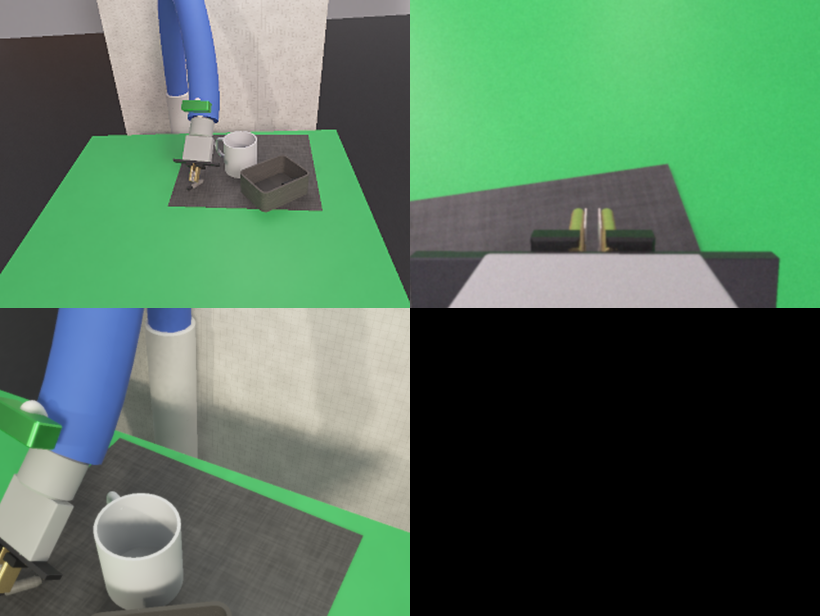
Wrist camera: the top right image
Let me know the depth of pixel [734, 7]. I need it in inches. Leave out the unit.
13.4
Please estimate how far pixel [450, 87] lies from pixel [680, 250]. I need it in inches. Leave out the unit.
8.1
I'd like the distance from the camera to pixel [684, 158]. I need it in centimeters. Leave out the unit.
22.7
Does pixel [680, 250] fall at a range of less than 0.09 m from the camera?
No
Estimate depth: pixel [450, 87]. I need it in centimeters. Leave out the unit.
26.4
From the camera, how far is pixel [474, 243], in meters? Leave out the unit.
0.184
